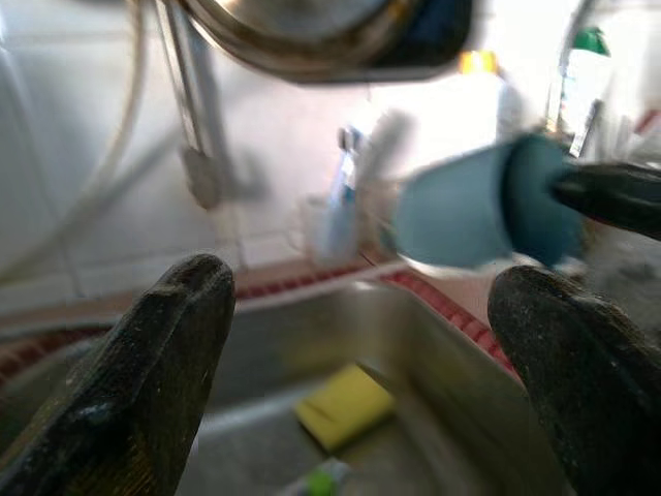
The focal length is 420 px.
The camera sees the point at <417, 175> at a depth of 290 millimetres.
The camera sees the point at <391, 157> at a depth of 555 millimetres.
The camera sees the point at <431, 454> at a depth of 418 millimetres.
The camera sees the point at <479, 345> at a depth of 348 millimetres.
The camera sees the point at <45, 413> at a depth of 55 millimetres.
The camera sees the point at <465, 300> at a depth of 405 millimetres.
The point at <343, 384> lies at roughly 492 millimetres from the camera.
